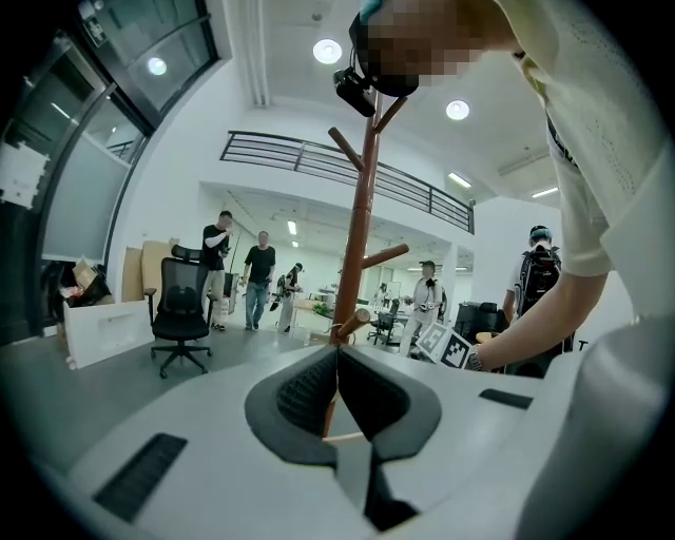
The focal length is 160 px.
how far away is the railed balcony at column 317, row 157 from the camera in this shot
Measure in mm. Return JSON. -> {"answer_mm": 2936}
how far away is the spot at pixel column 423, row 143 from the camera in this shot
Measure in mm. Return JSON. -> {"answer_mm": 3136}
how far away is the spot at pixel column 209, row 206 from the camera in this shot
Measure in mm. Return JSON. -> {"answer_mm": 2555}
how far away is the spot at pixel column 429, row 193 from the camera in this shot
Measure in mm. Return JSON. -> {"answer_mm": 3335}
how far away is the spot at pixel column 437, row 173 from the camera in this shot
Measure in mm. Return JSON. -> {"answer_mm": 3461}
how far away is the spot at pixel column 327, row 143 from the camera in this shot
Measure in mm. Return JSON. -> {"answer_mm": 2961}
